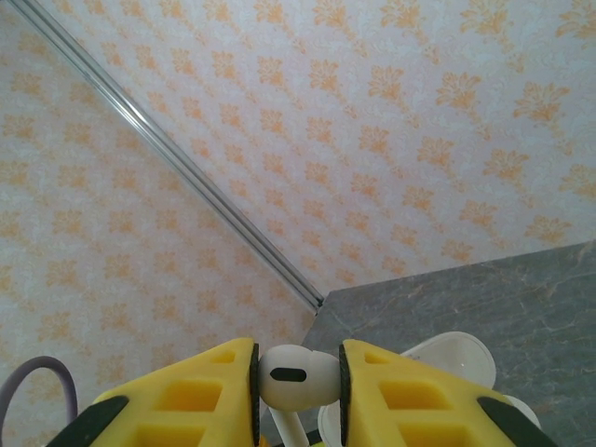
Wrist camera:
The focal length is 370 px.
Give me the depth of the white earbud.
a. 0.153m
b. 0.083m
b

